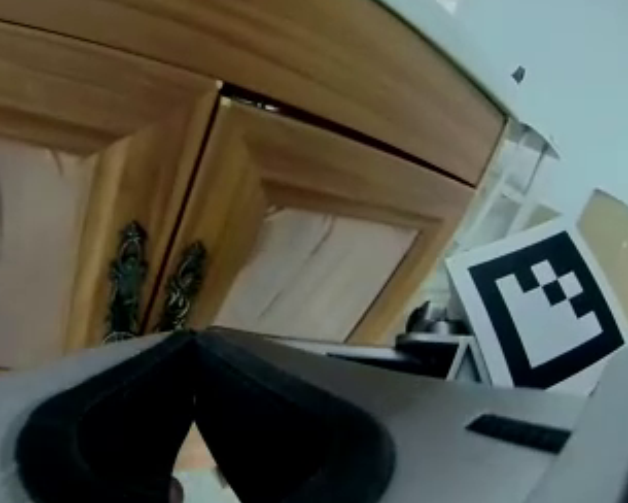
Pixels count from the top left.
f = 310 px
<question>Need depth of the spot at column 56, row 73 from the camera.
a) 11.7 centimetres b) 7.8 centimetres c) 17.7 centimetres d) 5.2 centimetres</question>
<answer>b</answer>
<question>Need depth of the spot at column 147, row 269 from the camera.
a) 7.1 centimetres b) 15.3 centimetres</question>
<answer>b</answer>
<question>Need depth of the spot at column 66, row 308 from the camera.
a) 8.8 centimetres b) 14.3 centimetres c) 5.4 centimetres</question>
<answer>b</answer>
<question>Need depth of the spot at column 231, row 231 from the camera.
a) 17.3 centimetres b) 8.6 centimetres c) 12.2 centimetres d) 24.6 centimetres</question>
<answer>a</answer>
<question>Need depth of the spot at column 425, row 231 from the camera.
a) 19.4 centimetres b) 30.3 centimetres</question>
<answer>b</answer>
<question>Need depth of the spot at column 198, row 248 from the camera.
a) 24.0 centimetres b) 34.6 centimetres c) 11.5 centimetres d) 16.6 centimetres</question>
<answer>d</answer>
